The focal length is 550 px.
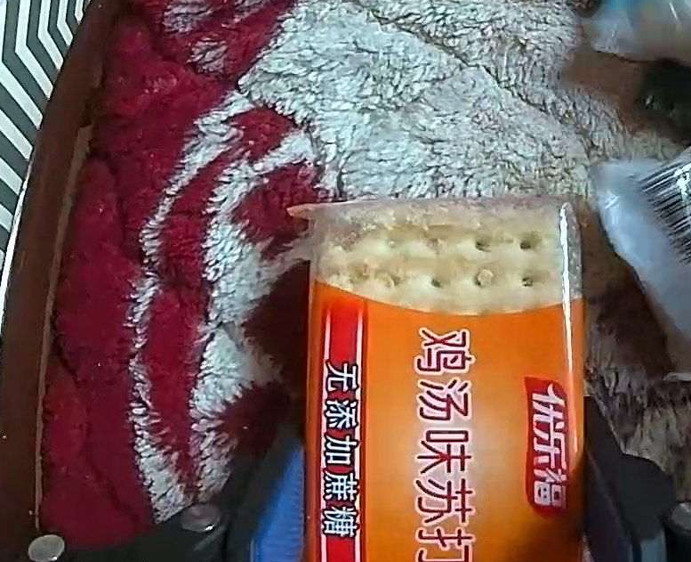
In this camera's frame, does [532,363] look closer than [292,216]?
Yes

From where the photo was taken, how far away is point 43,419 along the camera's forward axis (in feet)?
0.48

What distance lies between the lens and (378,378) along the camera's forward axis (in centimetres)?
10.3

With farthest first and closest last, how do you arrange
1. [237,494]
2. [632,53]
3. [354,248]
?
1. [632,53]
2. [354,248]
3. [237,494]

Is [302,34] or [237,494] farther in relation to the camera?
[302,34]

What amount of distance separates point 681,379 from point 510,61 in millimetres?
102

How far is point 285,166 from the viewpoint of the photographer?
14.8 cm

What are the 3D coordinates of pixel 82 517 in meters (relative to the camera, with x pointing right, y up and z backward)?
(-0.078, -0.066, -0.134)

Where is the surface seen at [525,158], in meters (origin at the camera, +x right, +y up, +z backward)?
(0.047, 0.033, -0.137)

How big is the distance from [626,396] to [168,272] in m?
0.12

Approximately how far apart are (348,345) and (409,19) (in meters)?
0.11

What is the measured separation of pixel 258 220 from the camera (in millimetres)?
145

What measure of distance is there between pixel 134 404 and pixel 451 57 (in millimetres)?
134

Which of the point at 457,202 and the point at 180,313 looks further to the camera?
the point at 180,313

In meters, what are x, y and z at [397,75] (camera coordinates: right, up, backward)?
(0.014, 0.060, -0.151)

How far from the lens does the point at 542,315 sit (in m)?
0.10

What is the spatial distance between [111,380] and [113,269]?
0.03 metres

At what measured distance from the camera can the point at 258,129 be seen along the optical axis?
15.5 centimetres

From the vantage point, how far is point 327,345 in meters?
0.11

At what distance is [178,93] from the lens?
168mm

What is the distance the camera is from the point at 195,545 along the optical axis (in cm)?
7.5

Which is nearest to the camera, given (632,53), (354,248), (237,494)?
(237,494)

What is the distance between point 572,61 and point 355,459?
127 millimetres
